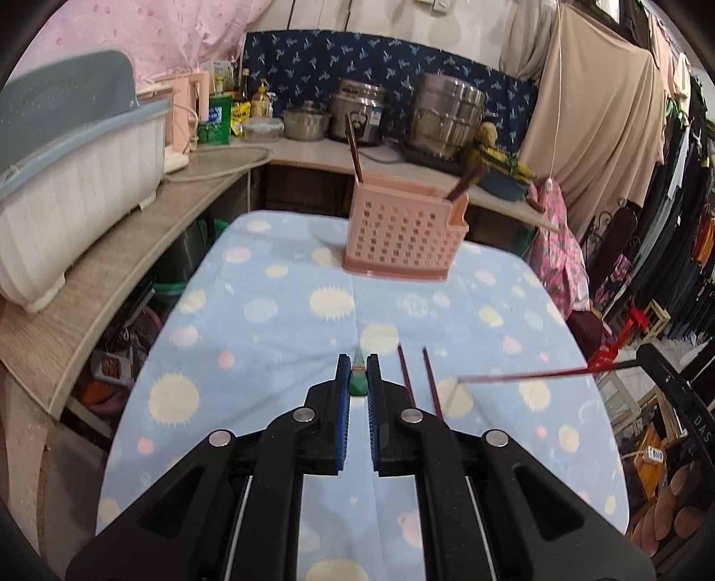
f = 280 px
> Which one is closer to the lens, pixel (x=561, y=344) or pixel (x=441, y=492), in this image?
That's pixel (x=441, y=492).
> Which one is closer to the lens, pixel (x=595, y=293) or pixel (x=146, y=431), in this image?
That's pixel (x=146, y=431).
> Which one is closer to the lens, pixel (x=571, y=359) or pixel (x=466, y=103), in this image?
That's pixel (x=571, y=359).
> i need the depth for pixel (x=173, y=454)
Pixel (x=173, y=454) sits about 7.2 in away.
> Any idea how far pixel (x=595, y=293) is from pixel (x=571, y=359)?
Straight line: 47.6 in.
